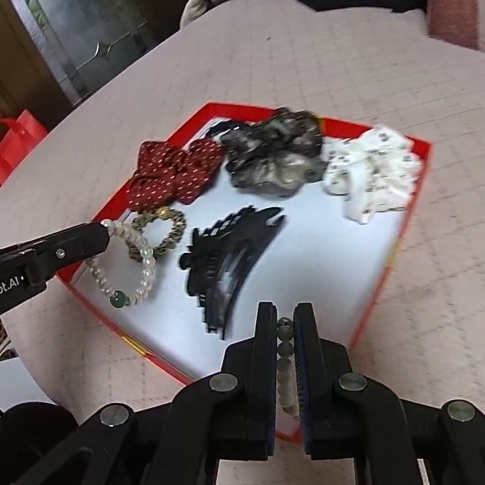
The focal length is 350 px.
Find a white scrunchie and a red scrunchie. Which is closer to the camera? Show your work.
White scrunchie: at (375, 169), depth ≈ 27.7 cm
Red scrunchie: at (169, 174), depth ≈ 32.4 cm
Comparison: 27.7 < 32.4
Closer to the camera: white scrunchie
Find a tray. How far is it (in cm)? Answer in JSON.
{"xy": [328, 261], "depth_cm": 26.1}
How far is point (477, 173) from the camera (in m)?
0.289
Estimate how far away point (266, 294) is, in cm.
25.4
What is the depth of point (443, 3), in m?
0.452
